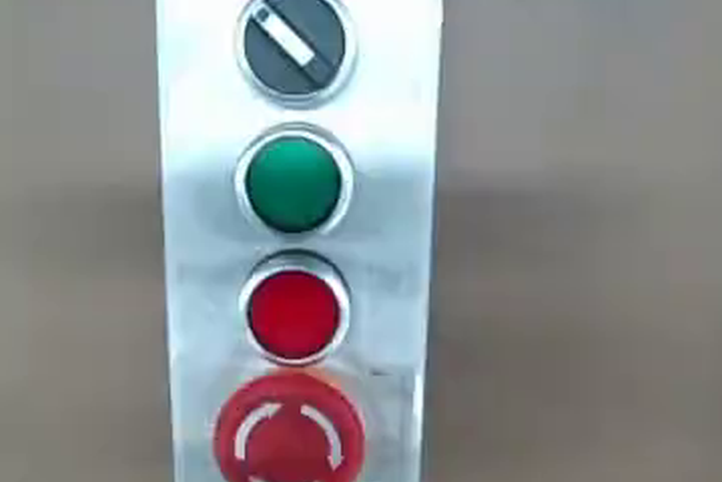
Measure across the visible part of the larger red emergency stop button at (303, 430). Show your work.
Real span ≈ 3.7 cm
Edge pixels: (215, 430), (364, 430)
Span in the image = 364 − 215 = 149 px
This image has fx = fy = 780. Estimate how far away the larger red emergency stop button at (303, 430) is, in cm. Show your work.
Depth = focal length × real span ÷ span in the image = 780 × 3.7 ÷ 149 = 19.4 cm
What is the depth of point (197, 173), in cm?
19.8
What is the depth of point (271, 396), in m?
0.193
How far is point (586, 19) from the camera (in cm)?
25.4
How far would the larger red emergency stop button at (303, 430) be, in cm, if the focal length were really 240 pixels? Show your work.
Depth = focal length × real span ÷ span in the image = 240 × 3.7 ÷ 149 = 6.0 cm
